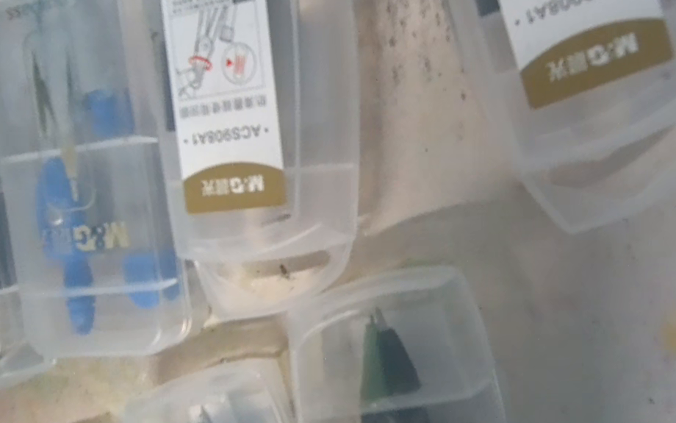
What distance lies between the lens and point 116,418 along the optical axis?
149 millimetres

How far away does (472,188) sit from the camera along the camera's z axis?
107 millimetres

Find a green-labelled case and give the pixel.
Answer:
(406, 394)

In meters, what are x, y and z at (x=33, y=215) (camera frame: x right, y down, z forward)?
(-0.073, 0.001, 0.132)

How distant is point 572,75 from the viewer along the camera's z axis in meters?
0.082

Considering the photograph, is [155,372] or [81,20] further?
[155,372]

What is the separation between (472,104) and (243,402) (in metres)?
0.089

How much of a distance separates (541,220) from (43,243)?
4.70 inches

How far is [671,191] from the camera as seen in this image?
0.093 m

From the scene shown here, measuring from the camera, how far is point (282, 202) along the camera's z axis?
0.105 meters

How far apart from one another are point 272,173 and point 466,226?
0.142 ft

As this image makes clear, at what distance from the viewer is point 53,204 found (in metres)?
0.129

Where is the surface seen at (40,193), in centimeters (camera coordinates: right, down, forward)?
(-7.1, -0.4, 13.0)

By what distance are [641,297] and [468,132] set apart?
4.8cm

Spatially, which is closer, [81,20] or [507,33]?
[507,33]

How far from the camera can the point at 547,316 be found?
0.104m

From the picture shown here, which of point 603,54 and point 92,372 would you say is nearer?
point 603,54

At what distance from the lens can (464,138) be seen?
0.107 m
